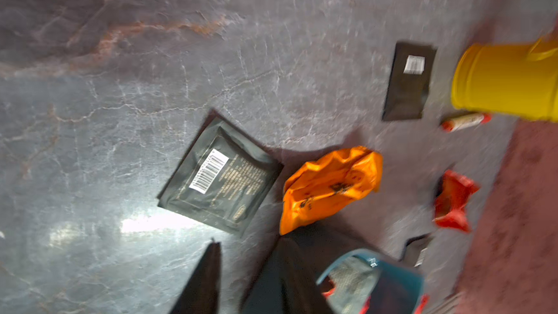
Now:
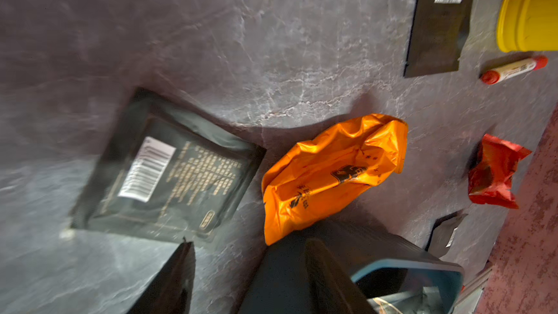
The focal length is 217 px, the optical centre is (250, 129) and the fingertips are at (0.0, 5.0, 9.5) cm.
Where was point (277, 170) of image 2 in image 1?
[293, 179]
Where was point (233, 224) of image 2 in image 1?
[255, 219]
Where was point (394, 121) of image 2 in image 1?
[373, 153]
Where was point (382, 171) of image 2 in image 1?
[364, 188]
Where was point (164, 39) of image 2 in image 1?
[232, 88]
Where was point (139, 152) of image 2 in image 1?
[206, 158]
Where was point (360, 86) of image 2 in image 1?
[351, 125]
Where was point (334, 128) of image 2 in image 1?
[331, 154]
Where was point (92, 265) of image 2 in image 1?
[161, 237]
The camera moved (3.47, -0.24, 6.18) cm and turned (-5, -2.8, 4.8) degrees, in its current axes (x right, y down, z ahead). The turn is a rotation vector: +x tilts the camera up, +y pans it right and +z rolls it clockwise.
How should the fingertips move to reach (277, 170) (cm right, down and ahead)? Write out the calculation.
Same point in image 1: (293, 179)
Lens distortion: small
Corrected for the turn = (293, 179) rotated by (5, 2.8, -4.8) degrees = (307, 156)
Shift in x = 307 - 277 = 30 px
Pixels from centre = 307 - 250 = 57 px
Depth = (focal length * move right - pixels from centre * move ahead) / shift = (217 * 3.47 - 57 * 6.18) / 30 = (752.99 - 352.26) / 30 = 400.73 / 30 = 13.4 cm
Right of the camera = (x - centre x) * depth / focal length = (277 - 250) * 13.4 / 217 = 1.7 cm
Down from the camera = (y - centre y) * depth / focal length = (170 - 129) * 13.4 / 217 = 2.5 cm
From the fingertips = (right, down, depth) - fingertips = (1.7, 2.5, 13.4) - (0.0, 5.0, 9.5) = (1.7, -2.5, 3.9) cm
Between the fingers? no
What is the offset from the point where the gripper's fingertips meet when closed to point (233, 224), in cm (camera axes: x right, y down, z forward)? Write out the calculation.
Same point in image 1: (255, 219)
Lens distortion: small
Corrected for the turn = (255, 219) rotated by (5, 2.8, -4.8) degrees = (272, 197)
Shift in x = 272 - 233 = 39 px
Pixels from centre = 272 - 250 = 22 px
Depth = (focal length * move right - pixels from centre * move ahead) / shift = (217 * 3.47 - 22 * 6.18) / 39 = (752.99 - 135.96) / 39 = 617.03 / 39 = 15.8 cm
Right of the camera ≈ -1.2 cm
Down from the camera ≈ 6.5 cm
From the fingertips = (right, down, depth) - fingertips = (-1.2, 6.5, 15.8) - (0.0, 5.0, 9.5) = (-1.2, 1.5, 6.3) cm
Between the fingers? no
